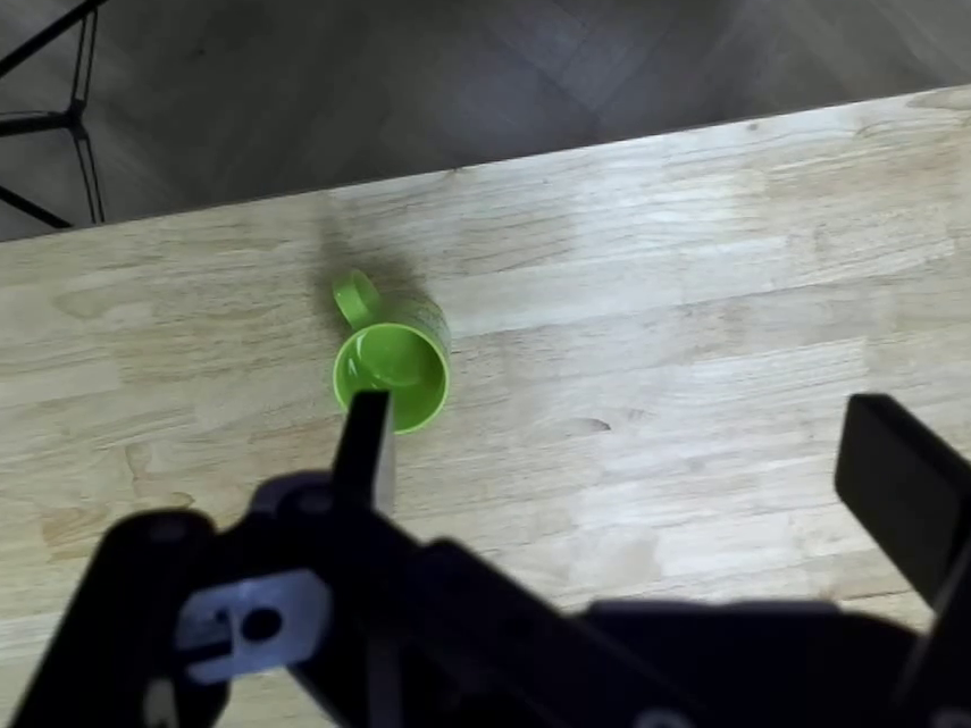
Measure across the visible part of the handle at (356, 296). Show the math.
True size: about 4.0 cm
Edges: (346, 275), (370, 324)
Size in the image = sqrt((370 - 346)^2 + (324 - 275)^2) = 55 px
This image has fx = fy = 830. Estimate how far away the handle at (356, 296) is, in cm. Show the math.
Distance from the camera = focal length * true size / size in the image = 830 * 4.0 / 55 = 60.4 cm
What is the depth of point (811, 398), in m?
0.707
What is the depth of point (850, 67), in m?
1.289
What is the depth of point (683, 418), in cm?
71.3
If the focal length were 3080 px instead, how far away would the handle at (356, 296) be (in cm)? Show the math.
Distance from the camera = focal length * true size / size in the image = 3080 * 4.0 / 55 = 224.0 cm
